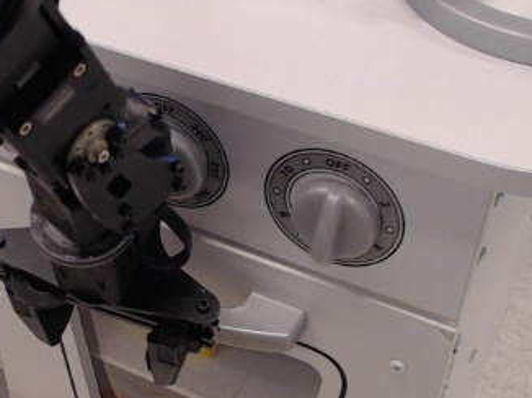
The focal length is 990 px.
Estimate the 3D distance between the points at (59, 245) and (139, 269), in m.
0.053
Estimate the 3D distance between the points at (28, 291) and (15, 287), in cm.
0.6
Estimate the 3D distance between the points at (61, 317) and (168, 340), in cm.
7.5
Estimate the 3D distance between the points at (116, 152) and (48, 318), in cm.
15.3
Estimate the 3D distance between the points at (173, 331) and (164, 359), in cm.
1.9
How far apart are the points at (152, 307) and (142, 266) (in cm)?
1.9
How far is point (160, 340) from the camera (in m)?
0.405
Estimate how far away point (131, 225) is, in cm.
34.7
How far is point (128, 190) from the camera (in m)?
0.330
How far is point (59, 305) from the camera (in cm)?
45.4
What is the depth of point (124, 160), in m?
0.314
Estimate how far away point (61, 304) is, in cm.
45.5
